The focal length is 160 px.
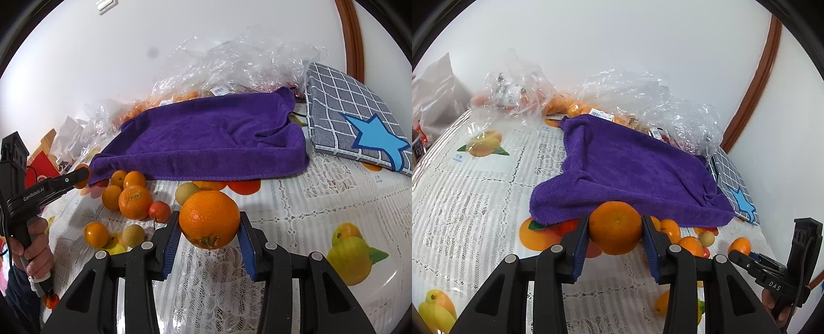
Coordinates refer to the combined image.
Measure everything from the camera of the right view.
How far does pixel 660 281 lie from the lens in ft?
0.211

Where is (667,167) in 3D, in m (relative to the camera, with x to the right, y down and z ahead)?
(0.115, -0.025, 0.341)

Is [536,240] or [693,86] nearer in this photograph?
[536,240]

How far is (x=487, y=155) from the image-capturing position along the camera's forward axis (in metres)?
0.164

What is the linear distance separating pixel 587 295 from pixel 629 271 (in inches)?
1.98

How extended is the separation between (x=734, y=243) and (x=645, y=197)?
168 millimetres

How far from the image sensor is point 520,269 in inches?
2.38

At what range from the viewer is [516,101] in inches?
8.81

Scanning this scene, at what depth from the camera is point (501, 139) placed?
19.7 cm

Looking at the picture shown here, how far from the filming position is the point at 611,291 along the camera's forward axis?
118mm

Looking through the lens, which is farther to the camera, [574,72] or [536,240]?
[574,72]

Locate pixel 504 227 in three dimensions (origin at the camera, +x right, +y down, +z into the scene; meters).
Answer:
(-0.105, 0.047, 0.118)

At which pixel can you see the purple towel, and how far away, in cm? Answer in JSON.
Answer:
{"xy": [631, 174], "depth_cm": 26.3}

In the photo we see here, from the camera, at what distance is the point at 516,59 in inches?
11.00

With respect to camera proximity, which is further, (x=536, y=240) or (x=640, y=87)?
(x=640, y=87)

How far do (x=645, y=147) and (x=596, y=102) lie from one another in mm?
168

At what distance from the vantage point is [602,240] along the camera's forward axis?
99 millimetres

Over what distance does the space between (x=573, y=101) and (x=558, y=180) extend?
0.280 metres
